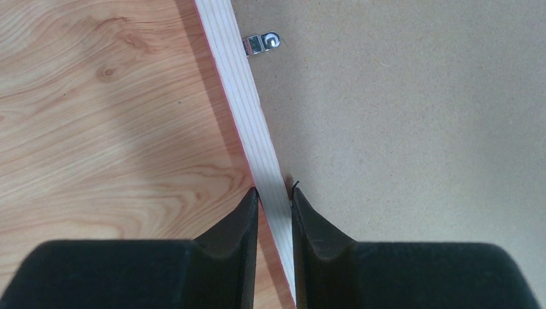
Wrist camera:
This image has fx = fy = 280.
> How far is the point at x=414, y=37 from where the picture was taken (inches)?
5.8 inches
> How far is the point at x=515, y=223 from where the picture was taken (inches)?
7.9 inches
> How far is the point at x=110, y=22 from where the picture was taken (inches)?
4.8 inches
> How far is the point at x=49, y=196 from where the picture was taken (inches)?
5.2 inches
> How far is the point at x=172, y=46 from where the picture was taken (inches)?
5.1 inches
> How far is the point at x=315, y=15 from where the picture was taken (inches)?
5.2 inches
